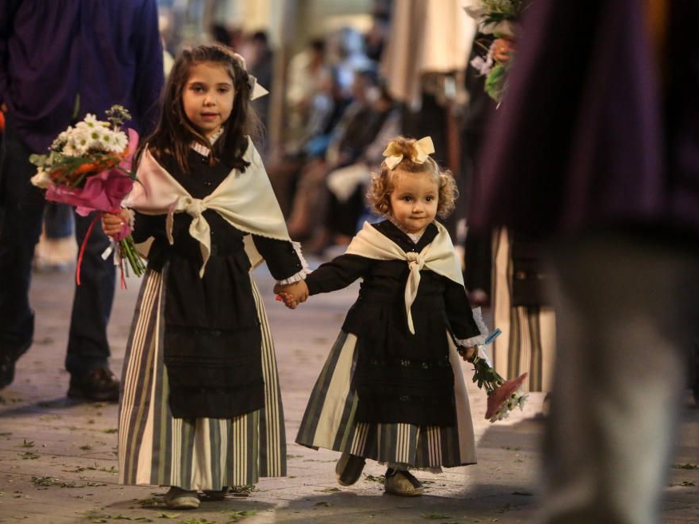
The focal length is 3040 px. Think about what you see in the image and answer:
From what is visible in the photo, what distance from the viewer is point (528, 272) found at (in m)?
13.6

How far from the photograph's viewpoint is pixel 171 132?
33.7 feet

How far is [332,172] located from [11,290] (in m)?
19.1

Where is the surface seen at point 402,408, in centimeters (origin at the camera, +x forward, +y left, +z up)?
(1051, -18, -51)

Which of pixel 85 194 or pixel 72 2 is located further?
pixel 72 2

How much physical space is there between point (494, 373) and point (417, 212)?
0.64 metres

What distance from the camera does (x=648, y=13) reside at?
4628mm

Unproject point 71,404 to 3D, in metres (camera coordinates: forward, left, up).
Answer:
(14.03, 1.28, -0.66)

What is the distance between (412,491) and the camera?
10.4m

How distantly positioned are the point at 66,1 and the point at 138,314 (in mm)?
4198

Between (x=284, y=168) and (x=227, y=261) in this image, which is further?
(x=284, y=168)

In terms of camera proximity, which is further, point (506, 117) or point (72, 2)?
point (72, 2)

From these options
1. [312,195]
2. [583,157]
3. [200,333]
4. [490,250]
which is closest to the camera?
[583,157]

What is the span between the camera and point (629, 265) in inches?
177

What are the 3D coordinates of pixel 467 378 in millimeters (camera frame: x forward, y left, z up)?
(17029, -662, -651)

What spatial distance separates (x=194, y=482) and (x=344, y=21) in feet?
139

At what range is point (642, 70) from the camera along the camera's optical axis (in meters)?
4.52

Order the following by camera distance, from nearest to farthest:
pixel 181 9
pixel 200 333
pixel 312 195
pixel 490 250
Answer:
1. pixel 200 333
2. pixel 490 250
3. pixel 312 195
4. pixel 181 9

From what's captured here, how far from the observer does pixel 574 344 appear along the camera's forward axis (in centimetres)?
461

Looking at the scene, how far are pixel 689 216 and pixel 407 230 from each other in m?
6.50

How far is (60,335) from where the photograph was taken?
767 inches

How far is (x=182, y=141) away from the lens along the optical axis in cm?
1024

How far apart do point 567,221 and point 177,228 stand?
5.57 metres
